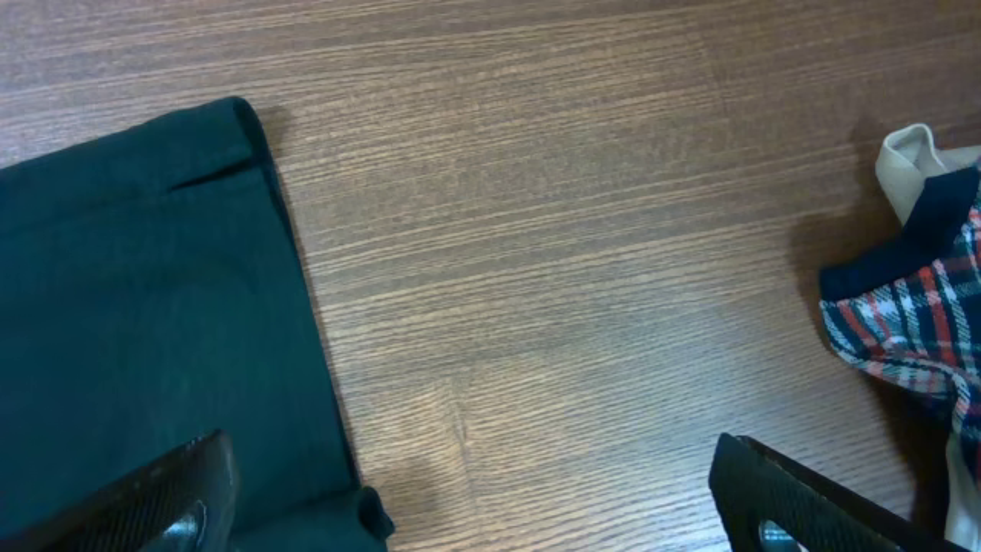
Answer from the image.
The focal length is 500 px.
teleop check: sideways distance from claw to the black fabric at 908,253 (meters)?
0.188 m to the right
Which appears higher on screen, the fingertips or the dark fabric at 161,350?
the dark fabric at 161,350
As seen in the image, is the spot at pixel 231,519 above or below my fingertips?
below
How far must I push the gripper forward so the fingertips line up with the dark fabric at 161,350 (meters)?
0.116 m
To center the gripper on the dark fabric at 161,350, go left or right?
left
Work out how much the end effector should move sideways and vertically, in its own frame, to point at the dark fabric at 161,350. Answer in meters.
0.147 m to the left / 0.053 m down
